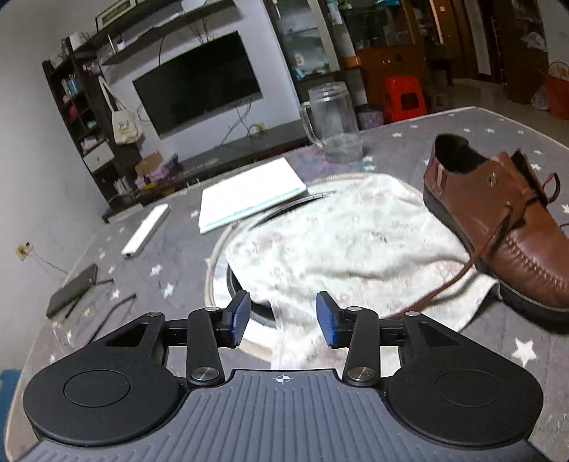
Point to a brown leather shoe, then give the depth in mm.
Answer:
(498, 220), 166 mm

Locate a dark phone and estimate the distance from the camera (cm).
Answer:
(71, 291), 38.7 cm

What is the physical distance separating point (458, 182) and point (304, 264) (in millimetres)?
181

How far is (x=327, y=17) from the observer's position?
146.4 cm

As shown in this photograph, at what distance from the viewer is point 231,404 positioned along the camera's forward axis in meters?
0.047

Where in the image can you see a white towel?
(338,242)

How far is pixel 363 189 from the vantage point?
36.5 cm

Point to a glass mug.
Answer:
[334, 120]

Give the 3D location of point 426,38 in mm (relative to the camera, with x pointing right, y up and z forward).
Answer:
(2244, 3058, 2850)

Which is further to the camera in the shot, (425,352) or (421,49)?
(421,49)

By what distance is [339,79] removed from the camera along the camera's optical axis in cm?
180.0

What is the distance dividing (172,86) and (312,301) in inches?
90.31

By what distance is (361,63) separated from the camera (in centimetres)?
177.1

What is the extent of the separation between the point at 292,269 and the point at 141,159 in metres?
2.445

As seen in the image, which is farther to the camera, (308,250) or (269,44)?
(269,44)

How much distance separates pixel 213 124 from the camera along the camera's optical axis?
7.054 feet

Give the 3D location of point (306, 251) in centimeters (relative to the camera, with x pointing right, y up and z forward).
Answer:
(2.7, -1.9, 30.4)

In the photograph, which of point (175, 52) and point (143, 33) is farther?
point (175, 52)

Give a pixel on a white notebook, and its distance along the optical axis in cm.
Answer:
(248, 195), 44.6 cm

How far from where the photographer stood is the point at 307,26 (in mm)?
1505

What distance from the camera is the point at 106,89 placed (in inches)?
66.81

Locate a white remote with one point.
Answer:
(145, 231)

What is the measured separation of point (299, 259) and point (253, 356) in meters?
0.123
